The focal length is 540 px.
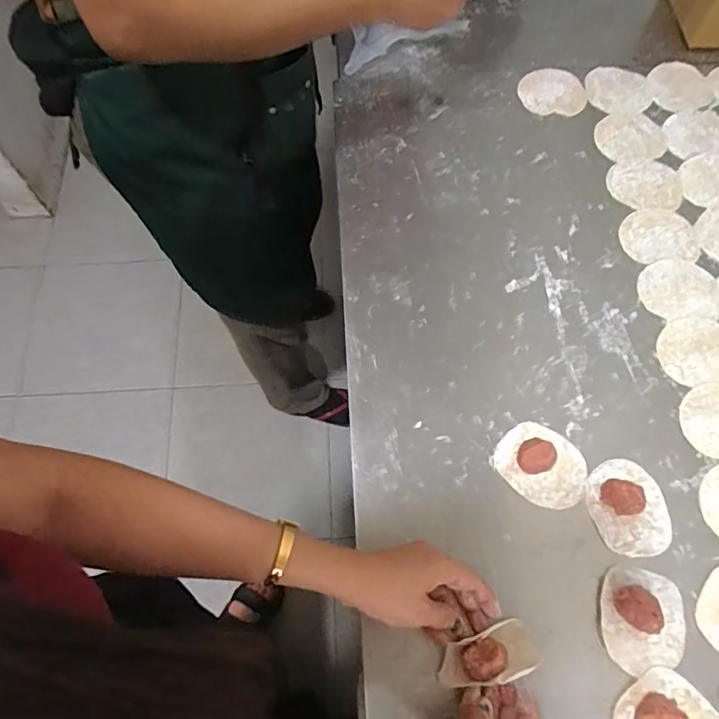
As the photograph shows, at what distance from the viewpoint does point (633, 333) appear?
573 mm

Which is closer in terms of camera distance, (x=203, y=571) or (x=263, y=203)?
(x=203, y=571)

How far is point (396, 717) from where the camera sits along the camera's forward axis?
17.21 inches

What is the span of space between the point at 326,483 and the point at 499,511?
2.748 ft

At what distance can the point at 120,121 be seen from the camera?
0.583 meters

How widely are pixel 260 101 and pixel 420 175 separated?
202 millimetres

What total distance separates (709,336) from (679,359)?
47 mm

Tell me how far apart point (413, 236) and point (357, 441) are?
0.251m

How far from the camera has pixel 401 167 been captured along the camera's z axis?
659 mm

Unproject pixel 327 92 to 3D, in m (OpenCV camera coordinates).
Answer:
(-0.045, -0.381, 0.772)

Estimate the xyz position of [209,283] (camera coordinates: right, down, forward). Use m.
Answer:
(-0.227, -0.116, 0.820)

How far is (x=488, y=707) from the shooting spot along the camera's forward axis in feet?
1.351

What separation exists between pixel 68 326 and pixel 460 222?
1.342m

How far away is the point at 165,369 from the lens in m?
1.428

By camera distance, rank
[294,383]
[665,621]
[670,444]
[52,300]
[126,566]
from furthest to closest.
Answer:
[52,300] > [294,383] > [670,444] > [665,621] > [126,566]

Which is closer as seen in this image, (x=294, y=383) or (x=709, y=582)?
(x=709, y=582)

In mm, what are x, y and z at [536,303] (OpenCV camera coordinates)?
(193, -61, 590)

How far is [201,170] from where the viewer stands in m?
0.636

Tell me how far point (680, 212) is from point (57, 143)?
5.287ft

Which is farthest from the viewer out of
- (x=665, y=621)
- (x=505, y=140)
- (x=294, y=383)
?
(x=294, y=383)

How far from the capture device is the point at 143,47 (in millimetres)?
442

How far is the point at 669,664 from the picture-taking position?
449 mm

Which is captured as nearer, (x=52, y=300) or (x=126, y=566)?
(x=126, y=566)
